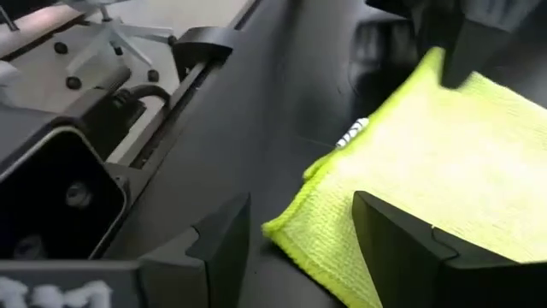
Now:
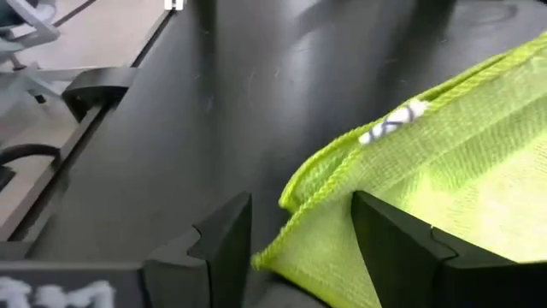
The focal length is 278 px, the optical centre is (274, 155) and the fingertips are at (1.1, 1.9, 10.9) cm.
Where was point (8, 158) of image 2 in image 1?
[141, 94]
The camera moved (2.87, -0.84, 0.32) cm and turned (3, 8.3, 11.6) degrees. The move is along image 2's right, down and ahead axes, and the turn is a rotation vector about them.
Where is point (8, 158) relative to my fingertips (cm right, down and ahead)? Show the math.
In image 1: (141, 94)
Lens distortion: small
Without the rotation = (141, 94) rotated by (-3, -8.3, -11.6) degrees = (80, 139)
Shift in x = 80 - 8 = 72 px
Pixels from centre = 80 - 274 = -194 px
Depth = (focal length * move right - pixels from centre * move ahead) / shift = (278 * 2.87 - (-194) * 0.32) / 72 = (797.86 - (-62.08)) / 72 = 859.94 / 72 = 11.9 cm
Right of the camera = (x - centre x) * depth / focal length = (8 - 274) * 11.9 / 278 = -11.4 cm
Down from the camera = (y - centre y) * depth / focal length = (158 - 155) * 11.9 / 278 = 0.1 cm
Offset = (right, down, depth) - fingertips = (-11.4, 0.1, 11.9) - (1.1, 1.9, 10.9) = (-12.5, -1.8, 1.0) cm
Between the fingers? no
